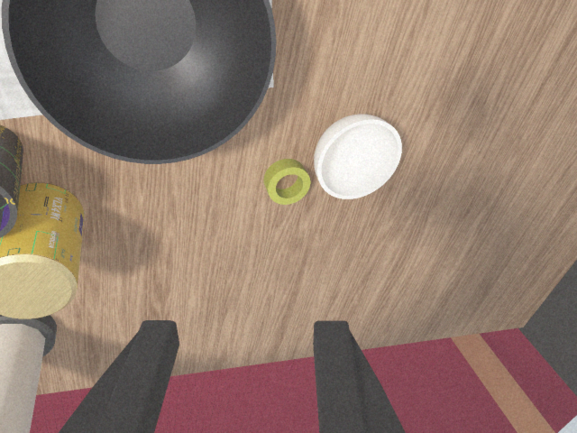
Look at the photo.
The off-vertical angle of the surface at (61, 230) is 0°.
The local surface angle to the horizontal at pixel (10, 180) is 85°.
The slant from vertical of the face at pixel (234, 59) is 38°.
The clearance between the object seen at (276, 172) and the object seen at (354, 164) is 1.1cm.
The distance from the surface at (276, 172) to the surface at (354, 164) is 9.7cm.
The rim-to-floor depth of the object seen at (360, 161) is 4.4cm.
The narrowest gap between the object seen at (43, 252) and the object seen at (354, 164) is 23.8cm.
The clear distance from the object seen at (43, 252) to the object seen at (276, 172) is 19.0cm.
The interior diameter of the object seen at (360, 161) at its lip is 8.7cm.
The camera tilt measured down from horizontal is 48°.
